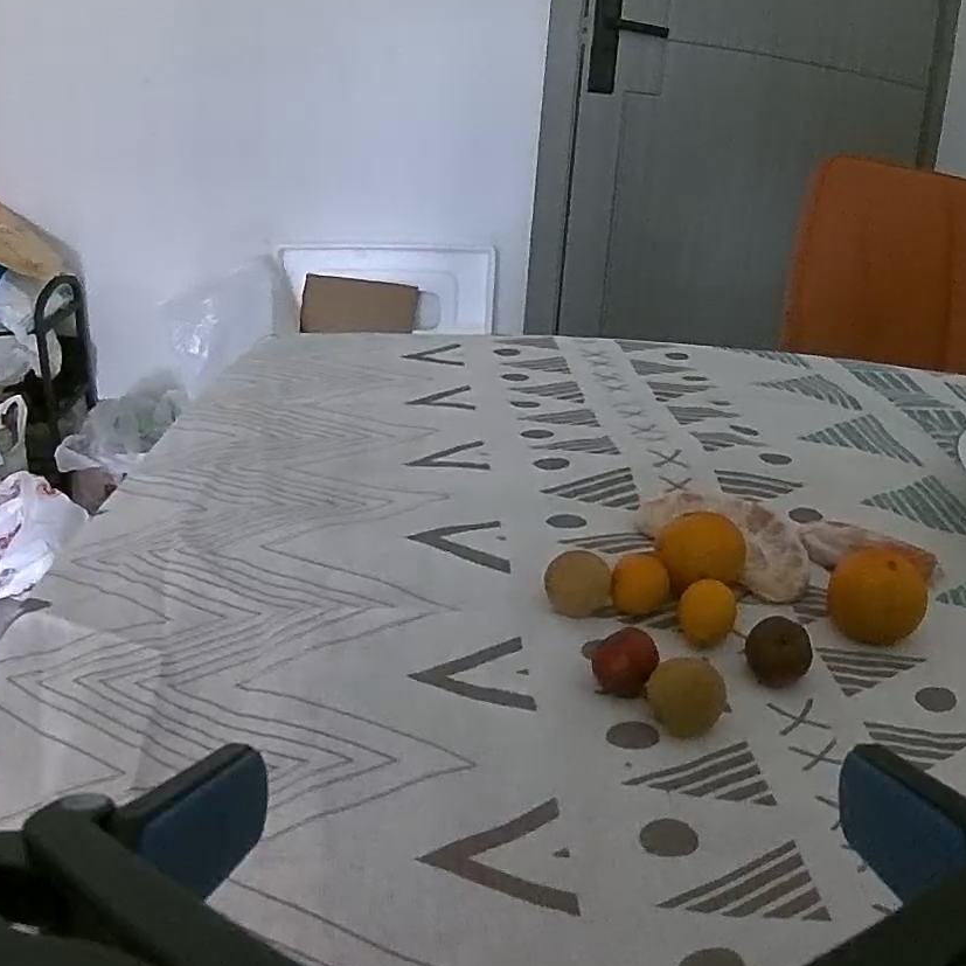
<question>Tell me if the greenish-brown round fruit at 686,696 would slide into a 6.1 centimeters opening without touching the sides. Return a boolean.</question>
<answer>True</answer>
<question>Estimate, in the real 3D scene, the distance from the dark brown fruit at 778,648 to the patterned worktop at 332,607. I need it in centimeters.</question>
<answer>18 centimeters.</answer>
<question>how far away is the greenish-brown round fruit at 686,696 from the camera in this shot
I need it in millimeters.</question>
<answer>295 millimeters.</answer>
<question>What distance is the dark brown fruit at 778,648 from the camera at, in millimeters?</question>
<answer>322 millimeters.</answer>
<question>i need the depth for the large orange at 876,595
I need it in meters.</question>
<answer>0.34 meters.</answer>
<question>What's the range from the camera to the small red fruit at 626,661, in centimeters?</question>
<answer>31 centimeters.</answer>
